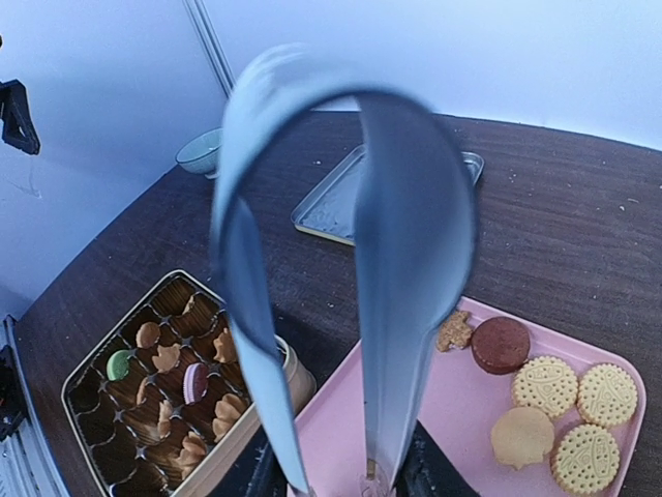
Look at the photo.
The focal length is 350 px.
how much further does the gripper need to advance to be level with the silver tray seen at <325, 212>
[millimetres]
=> About 332 mm.
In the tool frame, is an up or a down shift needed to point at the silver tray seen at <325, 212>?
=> Down.
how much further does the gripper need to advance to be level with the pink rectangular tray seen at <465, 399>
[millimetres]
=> About 95 mm.
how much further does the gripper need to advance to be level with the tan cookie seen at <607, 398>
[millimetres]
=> About 55 mm.
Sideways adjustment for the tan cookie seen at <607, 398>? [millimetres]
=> Right 182 mm.
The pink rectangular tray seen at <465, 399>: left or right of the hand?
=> Right.
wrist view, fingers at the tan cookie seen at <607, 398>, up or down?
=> Down.
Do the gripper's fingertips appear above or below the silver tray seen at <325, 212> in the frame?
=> Below.
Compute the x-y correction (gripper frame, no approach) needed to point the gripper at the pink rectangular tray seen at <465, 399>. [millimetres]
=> Right 89 mm, down 98 mm.
